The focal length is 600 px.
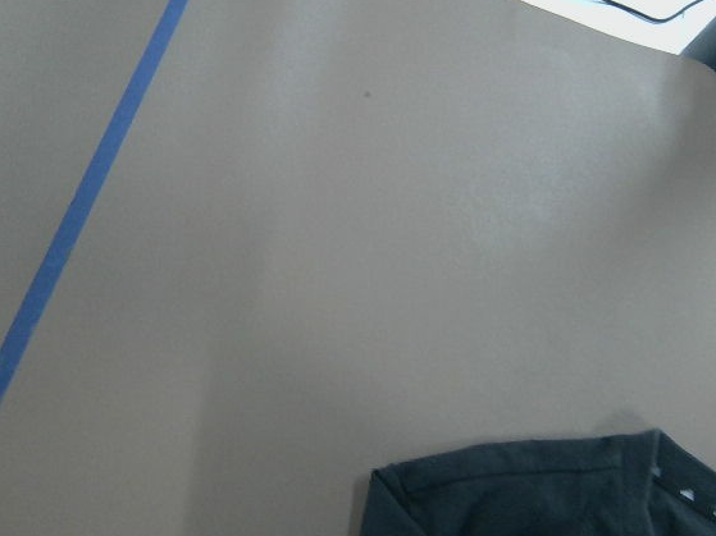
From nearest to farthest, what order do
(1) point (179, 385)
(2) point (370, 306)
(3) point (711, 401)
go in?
1. (1) point (179, 385)
2. (2) point (370, 306)
3. (3) point (711, 401)

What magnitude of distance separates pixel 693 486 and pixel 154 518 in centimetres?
27.2

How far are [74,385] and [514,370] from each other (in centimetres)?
21.6

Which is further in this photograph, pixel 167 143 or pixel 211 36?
pixel 211 36

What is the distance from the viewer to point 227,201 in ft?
1.04

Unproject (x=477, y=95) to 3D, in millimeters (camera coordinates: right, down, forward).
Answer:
(74, -108, 374)

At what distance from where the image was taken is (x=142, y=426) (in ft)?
0.89

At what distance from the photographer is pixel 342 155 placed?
339mm

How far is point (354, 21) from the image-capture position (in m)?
0.37

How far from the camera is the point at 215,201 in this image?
314 mm

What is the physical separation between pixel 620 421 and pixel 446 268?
12.6 centimetres

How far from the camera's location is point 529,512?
0.29 metres

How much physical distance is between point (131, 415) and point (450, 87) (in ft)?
0.85

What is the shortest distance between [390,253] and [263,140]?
0.310 ft

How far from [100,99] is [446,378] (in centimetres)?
23.5

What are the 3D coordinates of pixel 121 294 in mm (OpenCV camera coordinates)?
(-114, 13, 288)

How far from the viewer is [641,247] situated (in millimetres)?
359

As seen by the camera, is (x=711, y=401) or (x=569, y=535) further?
(x=711, y=401)

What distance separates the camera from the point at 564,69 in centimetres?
39.6

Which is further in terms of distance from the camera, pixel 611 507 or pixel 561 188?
pixel 561 188

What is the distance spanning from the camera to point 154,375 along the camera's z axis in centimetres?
27.8

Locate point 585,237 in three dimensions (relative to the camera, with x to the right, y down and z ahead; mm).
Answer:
(136, -18, 354)

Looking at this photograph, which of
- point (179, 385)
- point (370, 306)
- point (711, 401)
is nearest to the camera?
point (179, 385)
